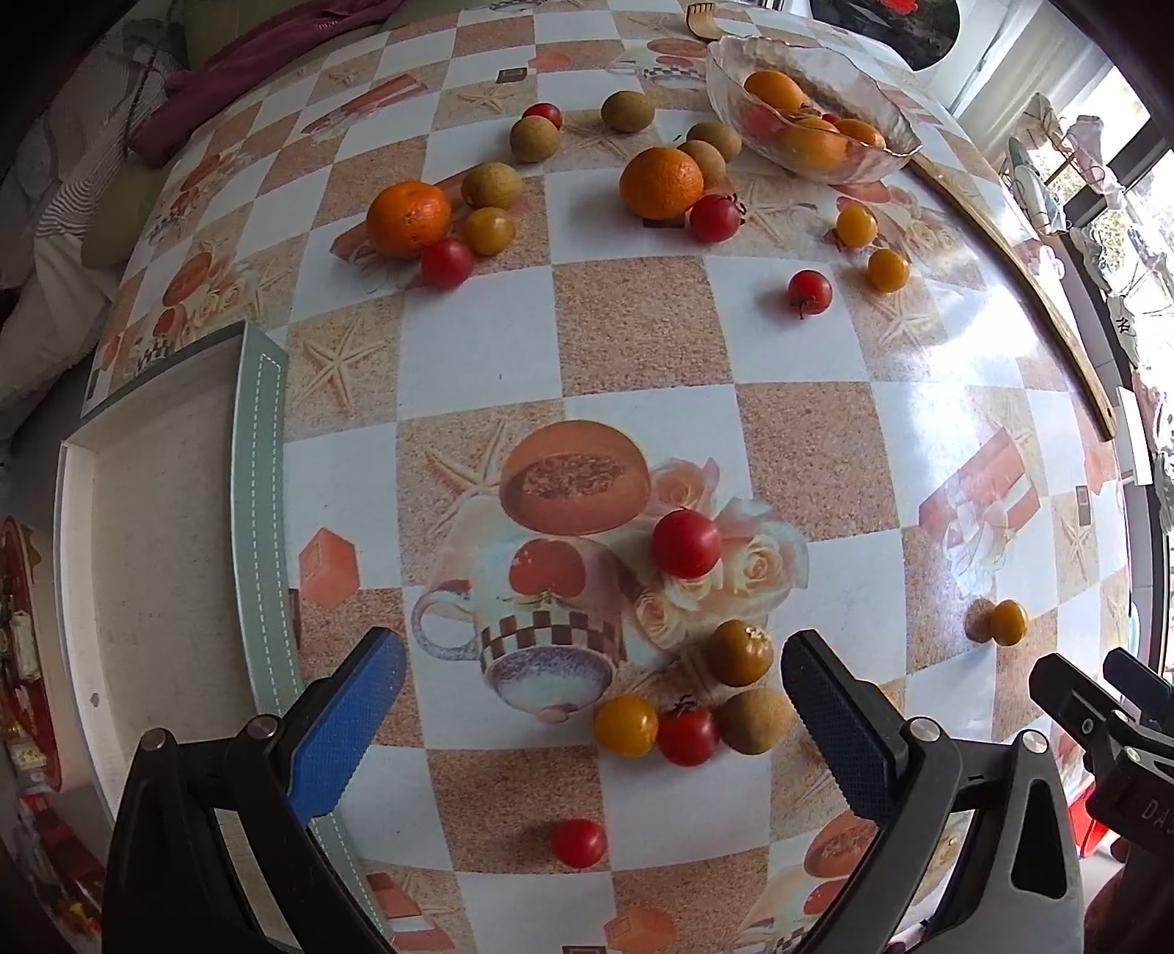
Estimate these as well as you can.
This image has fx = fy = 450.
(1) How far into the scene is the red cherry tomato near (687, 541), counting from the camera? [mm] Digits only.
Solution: 138
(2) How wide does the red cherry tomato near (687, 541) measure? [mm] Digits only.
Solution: 22
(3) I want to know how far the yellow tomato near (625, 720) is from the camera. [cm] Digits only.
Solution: 13.2
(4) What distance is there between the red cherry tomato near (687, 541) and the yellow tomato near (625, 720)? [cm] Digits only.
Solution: 6.1
